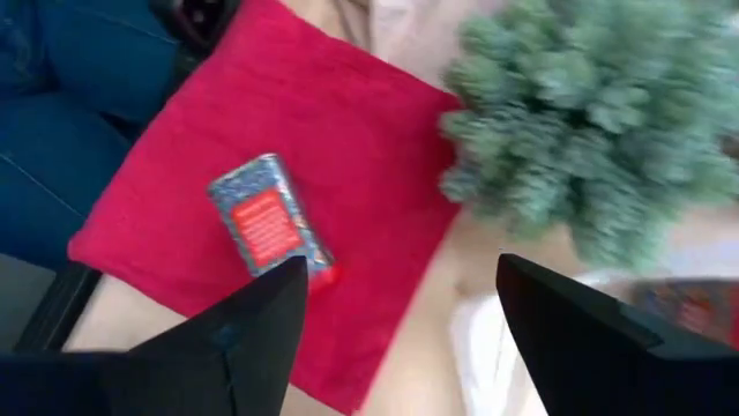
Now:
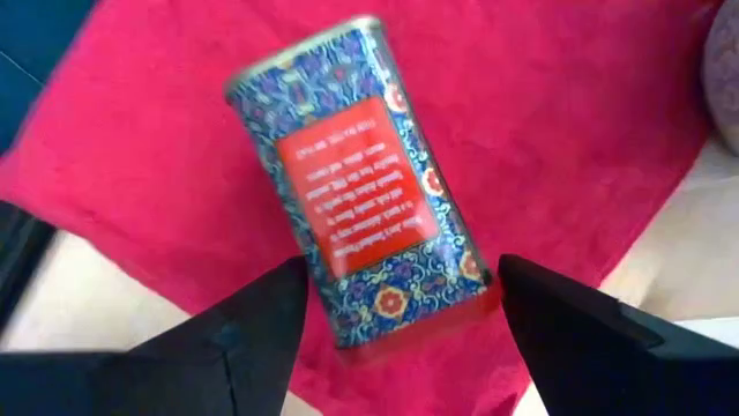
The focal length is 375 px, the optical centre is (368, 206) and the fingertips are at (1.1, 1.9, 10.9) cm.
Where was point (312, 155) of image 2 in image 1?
[246, 214]
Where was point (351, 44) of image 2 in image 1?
[261, 166]
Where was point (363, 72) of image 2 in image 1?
[266, 177]
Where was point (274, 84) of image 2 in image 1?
[228, 185]
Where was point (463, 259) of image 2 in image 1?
[316, 253]
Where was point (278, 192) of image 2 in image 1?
[232, 234]
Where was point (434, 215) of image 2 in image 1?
[301, 235]
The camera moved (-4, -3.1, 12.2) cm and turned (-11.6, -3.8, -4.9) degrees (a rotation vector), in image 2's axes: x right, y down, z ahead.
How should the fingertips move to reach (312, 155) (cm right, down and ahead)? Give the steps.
Same point in image 1: (246, 214)
Lens distortion: small
Corrected for the turn = (246, 214) rotated by (11.6, 3.8, 4.9) degrees = (274, 128)
Disparity in x = 274 - 312 = -38 px
Pixels from centre = 274 - 368 = -94 px
Depth = (focal length × move right - pixels from centre × move ahead) / disparity = (375 × (-4) - (-94) × 12.2) / (-38) = (-1500 - (-1146.8)) / (-38) = -353.2 / (-38) = 9.3 cm
Right of the camera = (x - centre x) × depth / focal length = (312 - 368) × 9.3 / 375 = -1.4 cm
Down from the camera = (y - centre y) × depth / focal length = (155 - 206) × 9.3 / 375 = -1.3 cm
Offset = (right, down, depth) - fingertips = (-1.4, -1.3, 9.3) - (1.1, 1.9, 10.9) = (-2.5, -3.2, -1.6) cm
If I closed now, would that point be between the fingertips? no
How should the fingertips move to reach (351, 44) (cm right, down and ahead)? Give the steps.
Same point in image 1: (261, 166)
Lens distortion: small
Corrected for the turn = (261, 166) rotated by (11.6, 3.8, 4.9) degrees = (290, 79)
Disparity in x = 290 - 351 = -61 px
Pixels from centre = 290 - 368 = -78 px
Depth = (focal length × move right - pixels from centre × move ahead) / disparity = (375 × (-4) - (-78) × 12.2) / (-61) = (-1500 - (-951.6)) / (-61) = -548.4 / (-61) = 9.0 cm
Right of the camera = (x - centre x) × depth / focal length = (351 - 368) × 9.0 / 375 = -0.4 cm
Down from the camera = (y - centre y) × depth / focal length = (44 - 206) × 9.0 / 375 = -3.9 cm
Offset = (right, down, depth) - fingertips = (-0.4, -3.9, 9.0) - (1.1, 1.9, 10.9) = (-1.5, -5.8, -1.9) cm
If I closed now, would that point be between the fingertips? no
